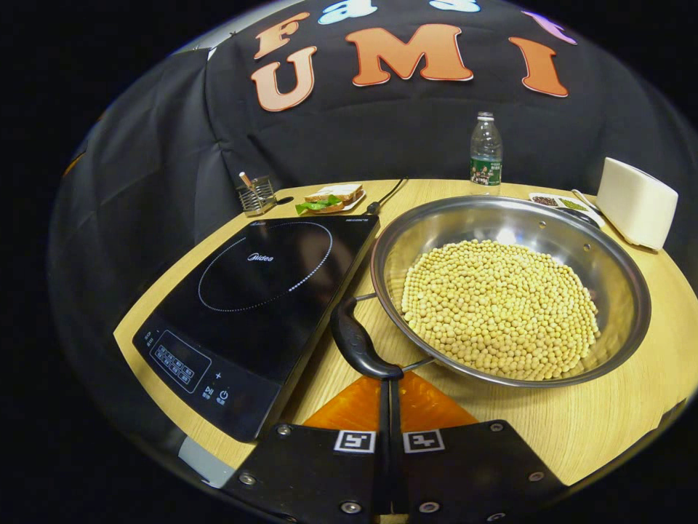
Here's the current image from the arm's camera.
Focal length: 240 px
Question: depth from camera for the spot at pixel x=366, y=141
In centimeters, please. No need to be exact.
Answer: 67 cm

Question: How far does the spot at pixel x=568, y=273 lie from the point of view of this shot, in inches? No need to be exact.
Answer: 8 in

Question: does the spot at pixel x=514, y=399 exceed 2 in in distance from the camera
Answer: Yes

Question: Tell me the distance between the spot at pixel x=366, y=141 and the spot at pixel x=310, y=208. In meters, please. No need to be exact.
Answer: 0.38 m

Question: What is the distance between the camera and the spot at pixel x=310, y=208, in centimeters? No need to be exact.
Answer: 50 cm

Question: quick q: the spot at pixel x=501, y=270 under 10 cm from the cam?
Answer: No

